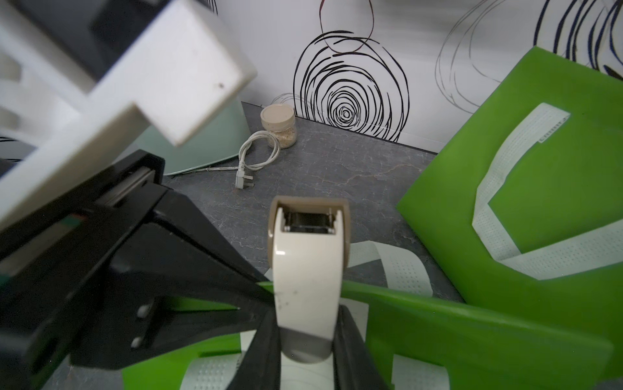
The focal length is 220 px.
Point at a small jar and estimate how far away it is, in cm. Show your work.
Position in the image: (277, 117)
Endpoints: (265, 129), (295, 123)
Size in pixels = √((295 − 265)² + (129 − 123)²) = 31 px
Real size ≈ 6.9 cm
Depth = focal length × real size / size in pixels = 220 × 6.9 / 31 = 49.0 cm
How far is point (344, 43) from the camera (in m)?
0.481
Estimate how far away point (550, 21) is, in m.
0.318
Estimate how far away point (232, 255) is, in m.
0.109
